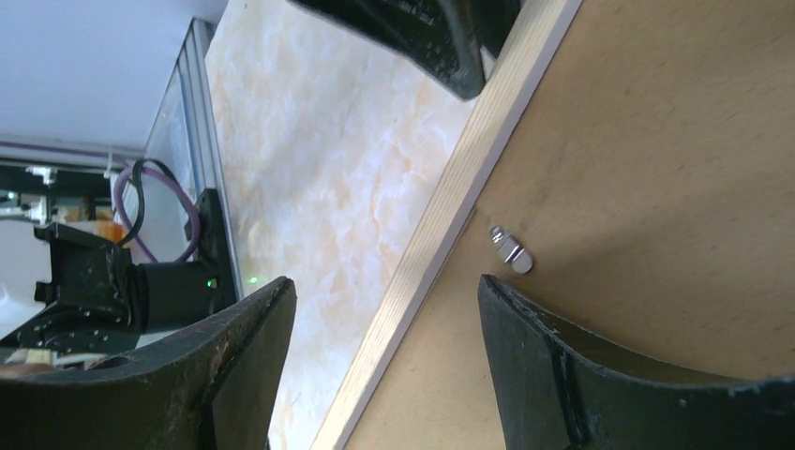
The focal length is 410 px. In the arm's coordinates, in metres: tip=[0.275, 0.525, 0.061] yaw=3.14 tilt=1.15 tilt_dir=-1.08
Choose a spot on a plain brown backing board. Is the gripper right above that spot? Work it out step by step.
Plain brown backing board: at (641, 183)
Where the gripper would land: (435, 280)
Offset right in the image ≈ 0.078 m
Offset up in the image ≈ 0.030 m
Image right, in the arm's axes = (cos(yaw), sin(yaw)) = (cos(3.14), sin(3.14)) = (-1.000, 0.002)
Image up, in the arm's axes = (-sin(yaw), cos(yaw)) = (-0.002, -1.000)
Move = offset right × image right + offset up × image up = 0.078 × (-1.000, 0.002) + 0.030 × (-0.002, -1.000) = (-0.078, -0.030) m
Goal = tip + move = (0.275, 0.525) + (-0.078, -0.030) = (0.197, 0.495) m
Distance to move = √((-0.078)² + (-0.030)²) = 0.084 m
Lined up (within 0.02 m)? 0.084 ≥ 0.02, so no
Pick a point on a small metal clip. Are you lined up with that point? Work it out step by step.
Small metal clip: at (512, 252)
Where the gripper would land: (435, 280)
Offset right in the image ≈ 0.036 m
Offset up in the image ≈ 0.011 m
Image right, in the arm's axes = (cos(yaw), sin(yaw)) = (cos(3.14), sin(3.14)) = (-1.000, 0.002)
Image up, in the arm's axes = (-sin(yaw), cos(yaw)) = (-0.002, -1.000)
Move = offset right × image right + offset up × image up = 0.036 × (-1.000, 0.002) + 0.011 × (-0.002, -1.000) = (-0.036, -0.011) m
Goal = tip + move = (0.275, 0.525) + (-0.036, -0.011) = (0.239, 0.514) m
Distance to move = √((-0.036)² + (-0.011)²) = 0.038 m
Lined up (within 0.02 m)? 0.038 ≥ 0.02, so no
